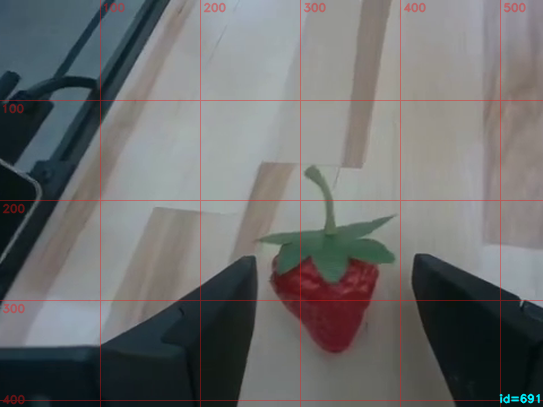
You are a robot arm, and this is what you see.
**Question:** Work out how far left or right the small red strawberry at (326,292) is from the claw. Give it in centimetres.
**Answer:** About 0.4 cm left.

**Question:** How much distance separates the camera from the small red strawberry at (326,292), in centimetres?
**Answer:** 9.4 cm, roughly.

